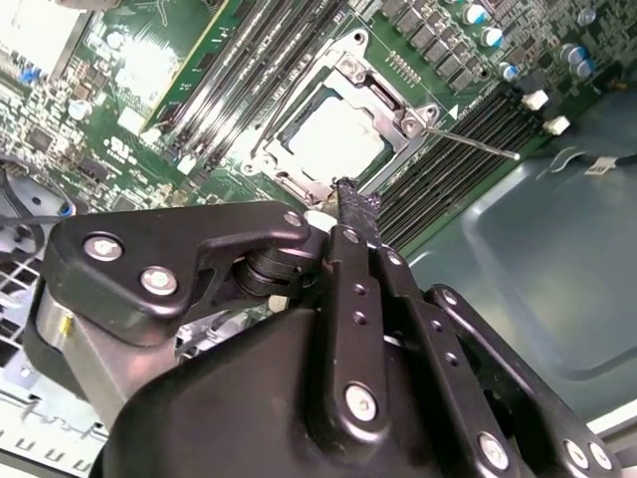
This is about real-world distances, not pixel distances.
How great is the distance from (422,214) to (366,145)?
0.200ft

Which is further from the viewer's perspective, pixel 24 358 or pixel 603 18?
pixel 24 358

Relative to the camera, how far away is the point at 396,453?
0.214ft

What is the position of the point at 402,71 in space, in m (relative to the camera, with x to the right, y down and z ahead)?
(0.045, -0.087, 0.206)

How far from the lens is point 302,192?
0.238 meters

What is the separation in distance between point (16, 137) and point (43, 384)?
0.143 metres

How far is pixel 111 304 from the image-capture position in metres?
0.065

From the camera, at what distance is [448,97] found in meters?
0.213

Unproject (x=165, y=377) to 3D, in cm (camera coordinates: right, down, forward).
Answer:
(-2.3, 2.2, 6.1)

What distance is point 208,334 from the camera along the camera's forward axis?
327 millimetres

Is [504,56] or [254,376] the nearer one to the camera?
[254,376]

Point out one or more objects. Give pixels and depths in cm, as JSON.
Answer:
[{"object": "chip", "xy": [338, 134], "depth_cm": 21.7}]

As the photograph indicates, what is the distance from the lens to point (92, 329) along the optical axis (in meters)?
0.068

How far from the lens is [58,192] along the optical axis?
24.6 cm

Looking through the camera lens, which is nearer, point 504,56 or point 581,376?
point 581,376

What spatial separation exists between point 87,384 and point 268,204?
62mm

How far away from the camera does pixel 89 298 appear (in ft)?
0.218

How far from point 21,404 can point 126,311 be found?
0.233 meters
